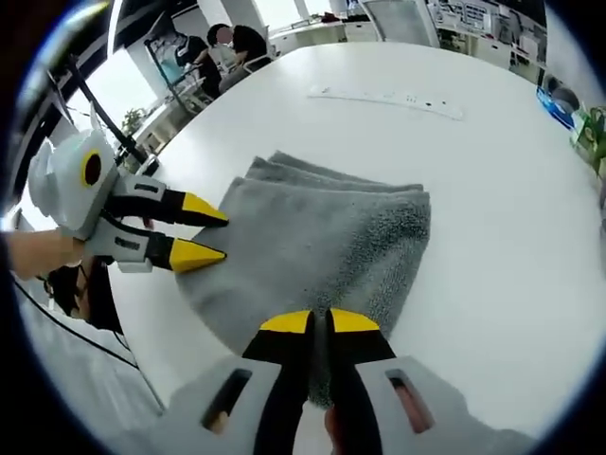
Input: distance camera the spot at (211, 67)
[cm]
Output: 157.3
Input: Which sits further from the lens, the flat power strip located at (388, 94) or the spot at (146, 242)?
Output: flat power strip located at (388, 94)
Input: How far back from the lens is the spot at (155, 126), in cm?
Output: 136.5
